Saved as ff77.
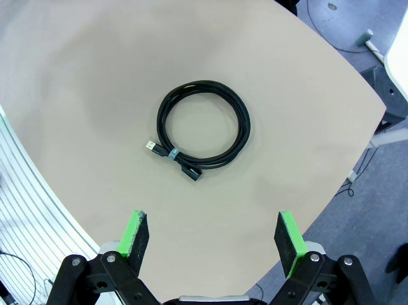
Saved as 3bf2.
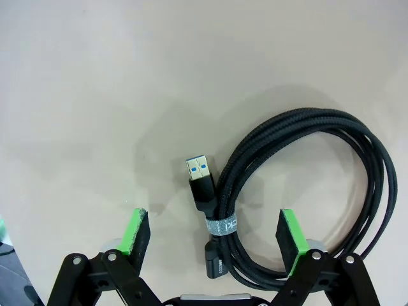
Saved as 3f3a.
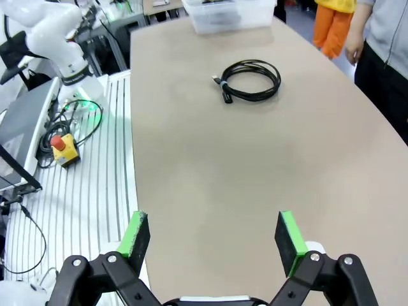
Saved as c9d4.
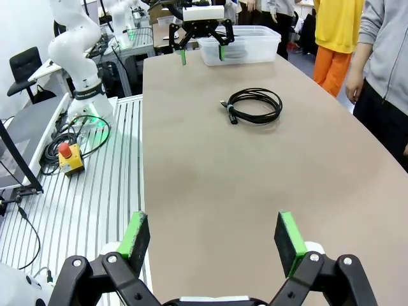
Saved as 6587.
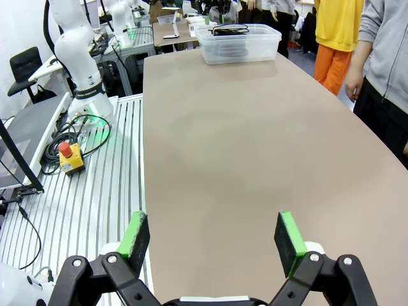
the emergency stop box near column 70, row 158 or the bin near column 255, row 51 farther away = bin
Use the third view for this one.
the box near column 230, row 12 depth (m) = 0.673
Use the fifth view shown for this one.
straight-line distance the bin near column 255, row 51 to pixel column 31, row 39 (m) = 3.941
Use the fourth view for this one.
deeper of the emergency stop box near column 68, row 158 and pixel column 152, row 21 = pixel column 152, row 21
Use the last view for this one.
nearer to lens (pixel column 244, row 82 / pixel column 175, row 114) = pixel column 175, row 114
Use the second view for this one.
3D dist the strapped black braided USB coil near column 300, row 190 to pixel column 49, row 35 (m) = 0.219
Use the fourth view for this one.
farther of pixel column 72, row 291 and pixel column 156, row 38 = pixel column 156, row 38
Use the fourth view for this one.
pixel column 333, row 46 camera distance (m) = 1.421
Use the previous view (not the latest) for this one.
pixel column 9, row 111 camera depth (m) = 2.368
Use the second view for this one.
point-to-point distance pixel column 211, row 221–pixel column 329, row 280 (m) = 0.079
